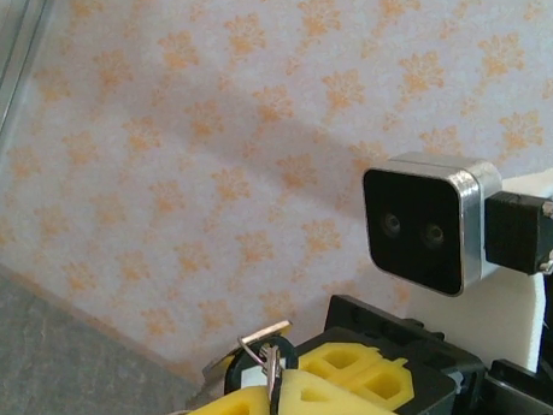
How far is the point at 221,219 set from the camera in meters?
0.668

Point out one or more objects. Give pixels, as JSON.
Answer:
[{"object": "keyring", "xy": [272, 369]}]

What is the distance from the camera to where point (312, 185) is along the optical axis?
25.14 inches

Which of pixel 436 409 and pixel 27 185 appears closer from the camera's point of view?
pixel 436 409

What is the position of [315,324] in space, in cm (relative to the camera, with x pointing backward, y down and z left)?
(-68.5, 17.0, -5.6)

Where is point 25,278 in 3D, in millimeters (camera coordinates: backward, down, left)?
(-738, 113, 398)

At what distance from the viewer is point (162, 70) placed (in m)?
0.630

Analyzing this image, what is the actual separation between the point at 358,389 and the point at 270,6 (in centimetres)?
54.7

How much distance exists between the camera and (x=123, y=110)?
650 mm

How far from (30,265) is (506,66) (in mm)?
726

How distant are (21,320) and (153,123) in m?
0.322

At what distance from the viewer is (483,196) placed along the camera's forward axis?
5.88 inches

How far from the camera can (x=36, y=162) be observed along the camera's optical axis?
687 mm

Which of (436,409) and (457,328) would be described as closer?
(436,409)

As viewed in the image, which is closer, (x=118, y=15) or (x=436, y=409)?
(x=436, y=409)

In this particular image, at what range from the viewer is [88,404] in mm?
561

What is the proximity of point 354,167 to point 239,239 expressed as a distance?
189 mm

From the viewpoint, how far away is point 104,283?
71.9 cm
